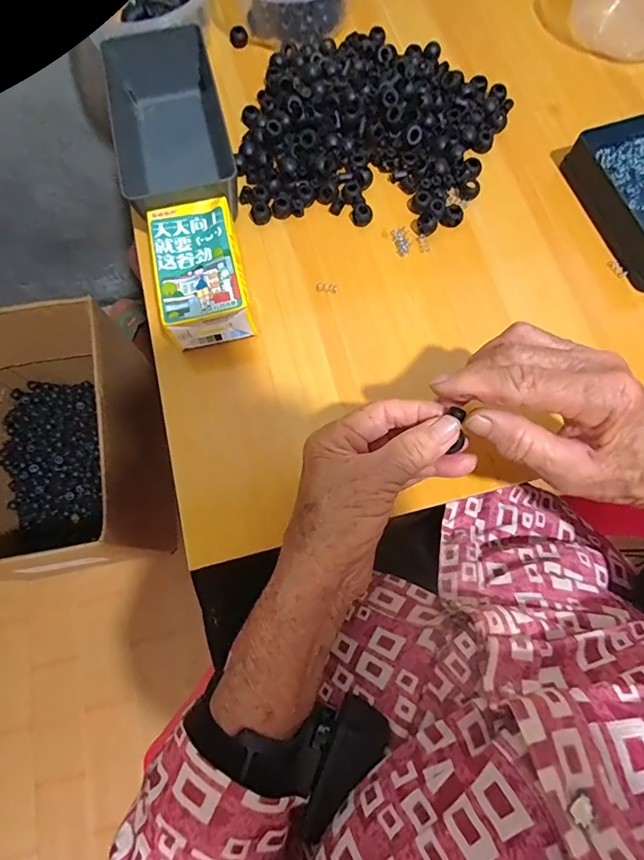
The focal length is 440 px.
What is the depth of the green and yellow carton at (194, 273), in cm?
34.9
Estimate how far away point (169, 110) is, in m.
0.36
